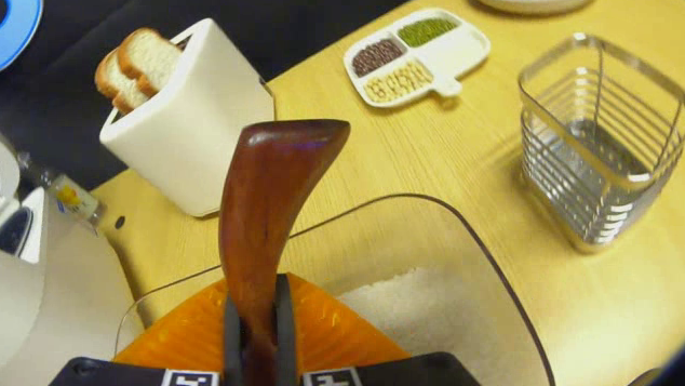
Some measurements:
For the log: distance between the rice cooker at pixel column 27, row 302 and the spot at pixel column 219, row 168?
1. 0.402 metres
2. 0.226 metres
2
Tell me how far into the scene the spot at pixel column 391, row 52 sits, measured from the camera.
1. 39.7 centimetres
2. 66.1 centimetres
1
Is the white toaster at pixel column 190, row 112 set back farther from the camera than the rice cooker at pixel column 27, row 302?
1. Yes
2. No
1
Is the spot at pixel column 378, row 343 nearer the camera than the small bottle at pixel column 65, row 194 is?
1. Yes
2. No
1
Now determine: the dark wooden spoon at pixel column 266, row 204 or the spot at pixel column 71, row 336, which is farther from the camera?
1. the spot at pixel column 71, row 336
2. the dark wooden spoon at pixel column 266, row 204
1
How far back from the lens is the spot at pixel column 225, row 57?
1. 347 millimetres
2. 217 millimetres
1
